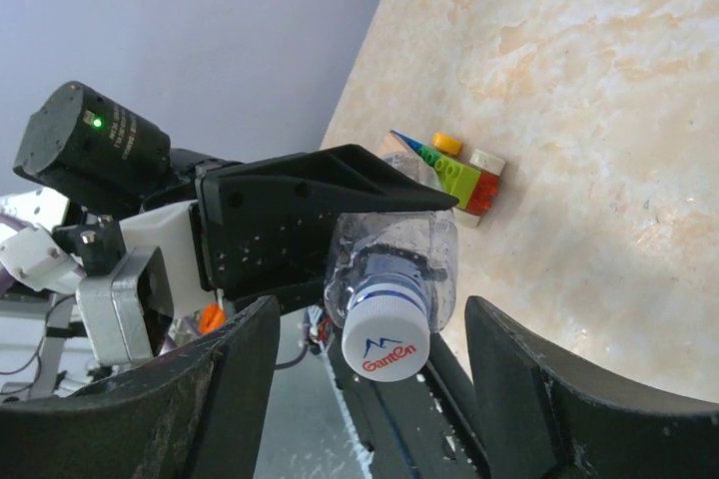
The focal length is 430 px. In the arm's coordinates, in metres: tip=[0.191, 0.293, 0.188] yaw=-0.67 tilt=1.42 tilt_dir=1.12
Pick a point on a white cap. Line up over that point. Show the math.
White cap: pixel (384, 342)
Spot straight below the gripper: (423, 311)
Error right in the image ~ -0.004 m
Error up in the image ~ -0.012 m
Image right, in the arm's axes = (cos(yaw), sin(yaw)) = (cos(-0.67), sin(-0.67)) = (0.784, -0.621)
Image up, in the arm's axes = (-sin(yaw), cos(yaw)) = (0.621, 0.784)
Move = error right * image right + error up * image up = -0.004 * (0.784, -0.621) + (-0.012) * (0.621, 0.784) = (-0.011, -0.007) m
New position = tip + move = (0.191, 0.293) + (-0.011, -0.007) = (0.180, 0.286) m
Length of the move = sqrt((-0.011)**2 + (-0.007)**2) = 0.013 m
Lined up before moving (within 0.02 m)? 0.013 < 0.02, so yes
